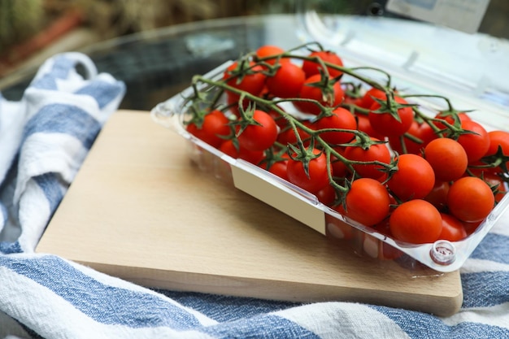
Operator: Is the point at [158, 219] less than 100 centimetres out from the lens? Yes or no?
Robot: yes
Operator: Guess how far the red tomato at [415, 222] is from the lens. (Unit: cm) Answer in a sentence.
Robot: That's 39.5 centimetres.
Operator: What distance is the point at [246, 224] from the camera at (cm)? Answer in a sentence.
Robot: I'd say 46.2 centimetres.
